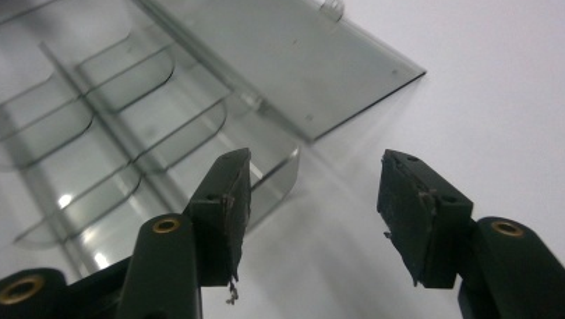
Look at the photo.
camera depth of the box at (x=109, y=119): 20 cm
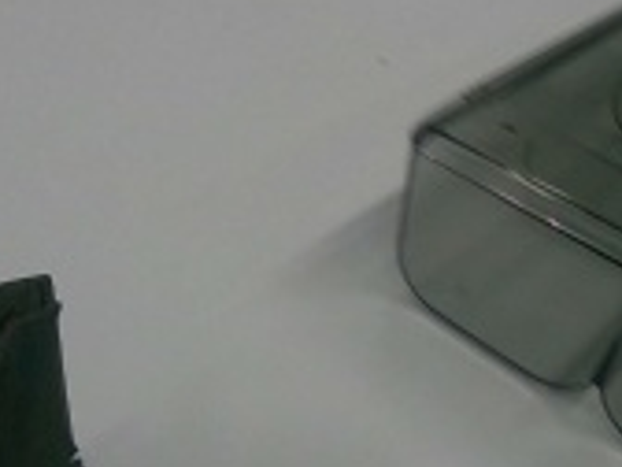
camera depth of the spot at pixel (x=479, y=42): 33 cm
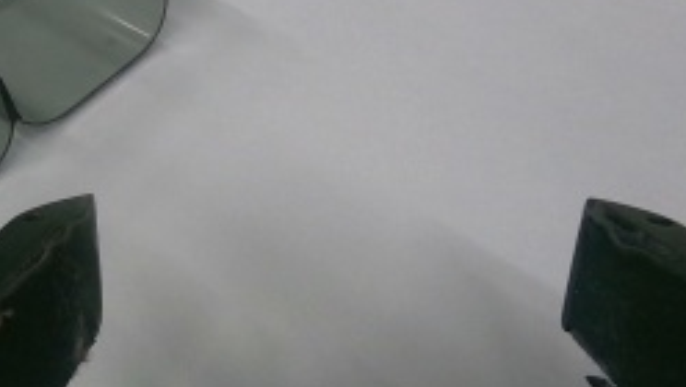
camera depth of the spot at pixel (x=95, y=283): 8 cm
